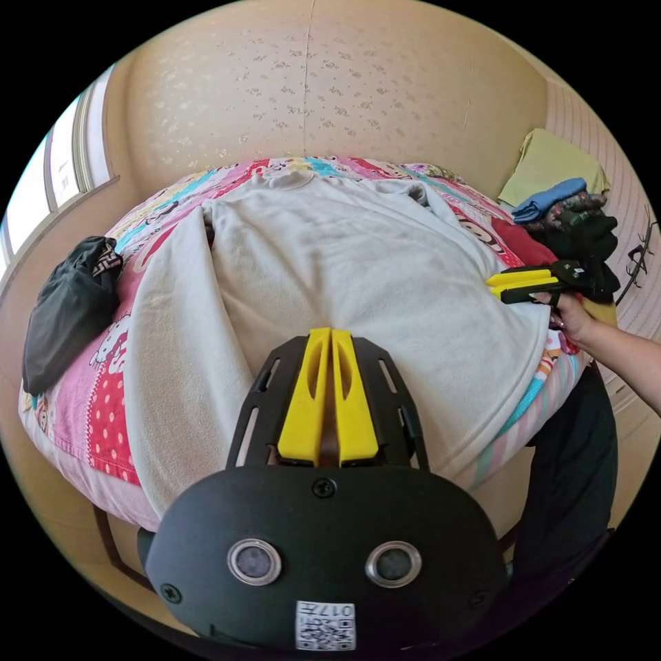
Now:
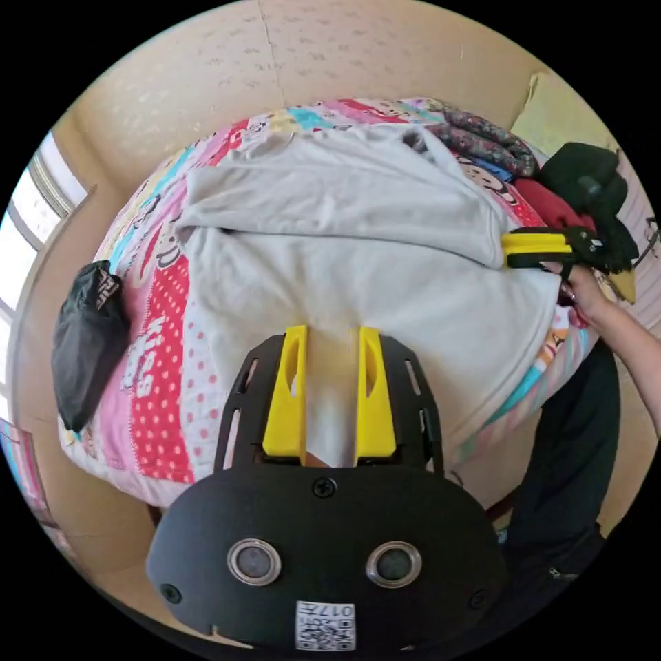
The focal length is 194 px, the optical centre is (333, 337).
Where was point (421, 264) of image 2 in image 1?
[427, 287]
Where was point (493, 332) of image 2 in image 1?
[496, 347]
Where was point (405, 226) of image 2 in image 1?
[411, 257]
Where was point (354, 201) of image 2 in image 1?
[366, 234]
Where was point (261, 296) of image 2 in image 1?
[273, 292]
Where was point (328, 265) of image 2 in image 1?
[342, 278]
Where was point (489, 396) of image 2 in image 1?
[502, 405]
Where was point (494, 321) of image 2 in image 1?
[495, 338]
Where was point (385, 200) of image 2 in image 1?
[393, 237]
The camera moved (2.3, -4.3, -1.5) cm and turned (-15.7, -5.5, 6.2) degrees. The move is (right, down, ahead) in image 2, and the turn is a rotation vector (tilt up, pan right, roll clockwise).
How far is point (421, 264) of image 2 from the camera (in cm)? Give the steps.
Match in image 1: (427, 287)
Lens distortion: too large to triangulate
Depth by eye ≈ 17.9 cm
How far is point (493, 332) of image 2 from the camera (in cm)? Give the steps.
Match in image 1: (496, 347)
Lens distortion: too large to triangulate
Depth by eye ≈ 14.6 cm
